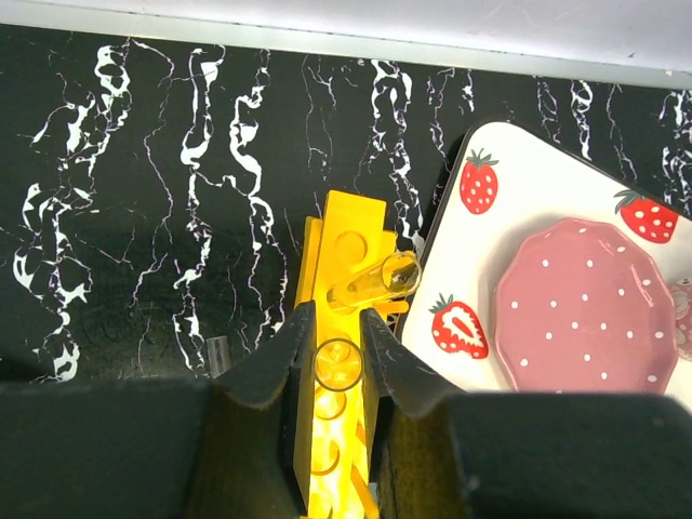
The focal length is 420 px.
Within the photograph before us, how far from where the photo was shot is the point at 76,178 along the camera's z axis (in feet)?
1.053

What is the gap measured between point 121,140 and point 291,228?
0.496ft

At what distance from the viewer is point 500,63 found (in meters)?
0.424

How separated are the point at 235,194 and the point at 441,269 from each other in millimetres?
189

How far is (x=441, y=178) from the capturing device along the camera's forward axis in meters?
0.392

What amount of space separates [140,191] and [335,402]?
0.224m

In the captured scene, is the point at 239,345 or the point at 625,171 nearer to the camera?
the point at 239,345

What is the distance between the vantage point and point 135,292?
1.051 ft

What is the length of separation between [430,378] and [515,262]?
12.33 inches

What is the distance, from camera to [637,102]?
459mm

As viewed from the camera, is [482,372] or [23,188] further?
[482,372]

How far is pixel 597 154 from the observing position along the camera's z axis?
43.7 cm

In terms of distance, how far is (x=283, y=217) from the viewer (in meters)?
0.354

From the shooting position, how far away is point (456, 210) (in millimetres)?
385

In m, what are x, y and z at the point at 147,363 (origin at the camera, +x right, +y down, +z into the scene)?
(-0.151, 0.076, 0.316)

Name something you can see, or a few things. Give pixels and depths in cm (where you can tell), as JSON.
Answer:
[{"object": "rack", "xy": [351, 222], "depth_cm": 27.0}, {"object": "slanted tube", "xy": [377, 283]}]

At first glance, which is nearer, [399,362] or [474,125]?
[399,362]

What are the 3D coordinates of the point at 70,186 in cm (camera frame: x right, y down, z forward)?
(-21.2, -5.9, 31.9)
